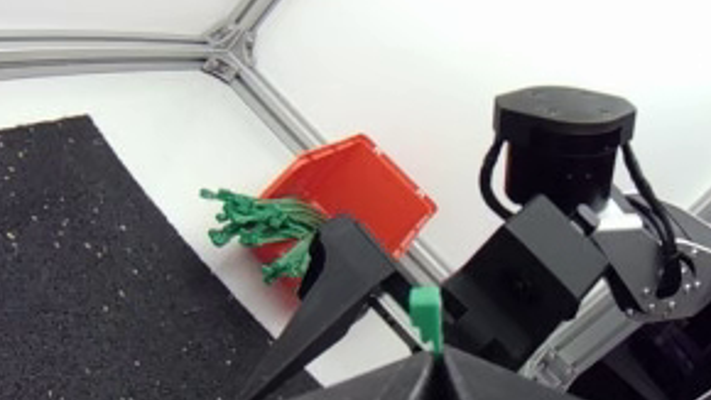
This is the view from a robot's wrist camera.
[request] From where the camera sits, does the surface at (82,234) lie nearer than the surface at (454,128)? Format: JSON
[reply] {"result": true}
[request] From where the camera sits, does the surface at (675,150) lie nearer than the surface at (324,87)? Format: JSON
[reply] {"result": true}
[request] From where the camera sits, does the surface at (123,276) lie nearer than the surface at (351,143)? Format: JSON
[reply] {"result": true}
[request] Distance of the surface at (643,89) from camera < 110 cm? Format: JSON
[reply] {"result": true}
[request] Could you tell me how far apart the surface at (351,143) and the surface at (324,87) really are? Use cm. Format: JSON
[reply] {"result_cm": 20}
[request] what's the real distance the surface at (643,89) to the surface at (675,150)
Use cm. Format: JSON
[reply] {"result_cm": 10}
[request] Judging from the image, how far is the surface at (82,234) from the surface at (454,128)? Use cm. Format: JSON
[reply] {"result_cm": 55}
